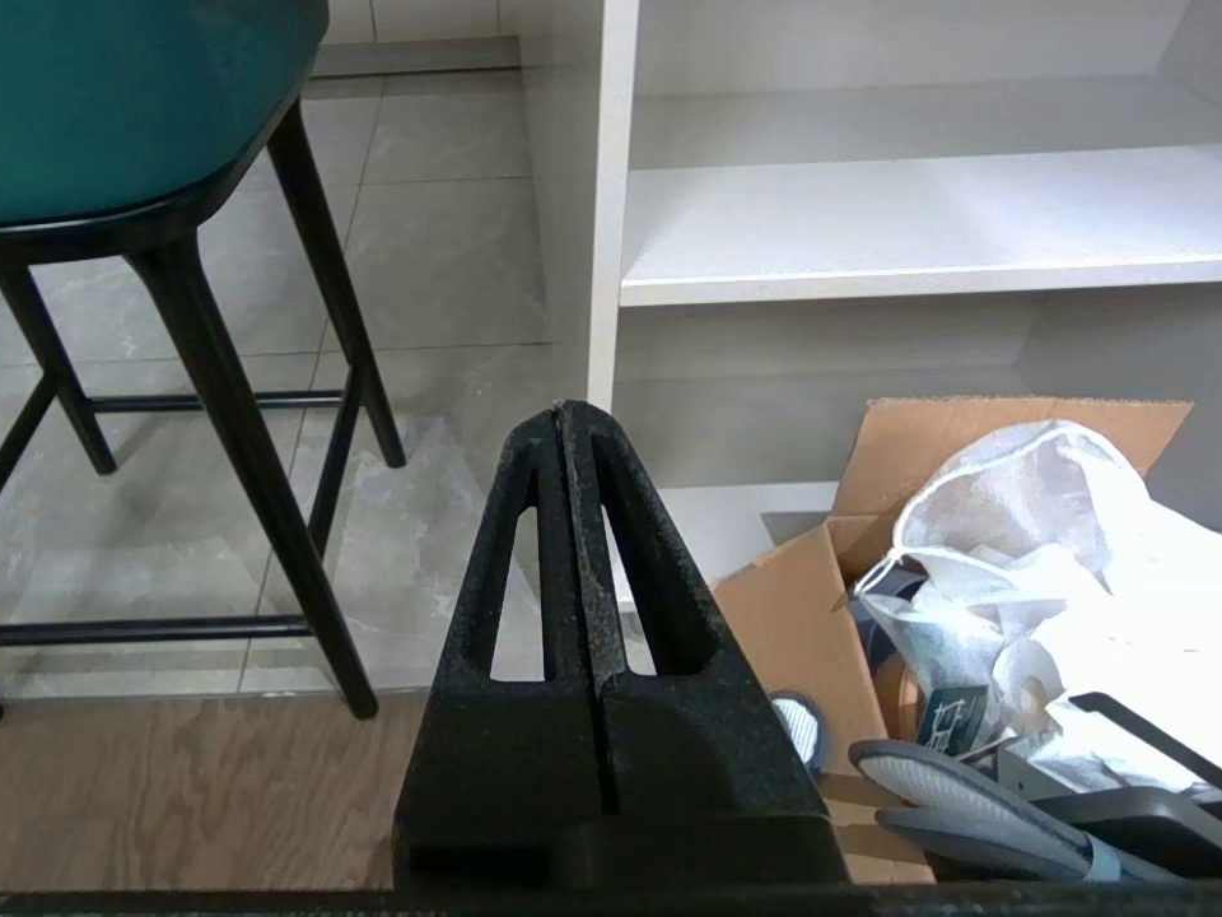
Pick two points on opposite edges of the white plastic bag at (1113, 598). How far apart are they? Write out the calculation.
Actual span: about 17.8 cm
Edges: (1009, 729), (1179, 516)
Apparent span = sqrt((1179 - 1009)^2 + (729 - 516)^2) = 273 px
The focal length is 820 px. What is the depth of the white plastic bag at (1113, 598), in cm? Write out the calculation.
Distance from the camera = focal length * actual span / apparent span = 820 * 17.8 / 273 = 53.5 cm
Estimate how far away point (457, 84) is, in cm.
202.1
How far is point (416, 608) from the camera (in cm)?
89.8
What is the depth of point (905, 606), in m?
0.581
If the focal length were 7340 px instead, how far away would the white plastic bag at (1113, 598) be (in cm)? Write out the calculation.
Distance from the camera = focal length * actual span / apparent span = 7340 * 17.8 / 273 = 478.6 cm
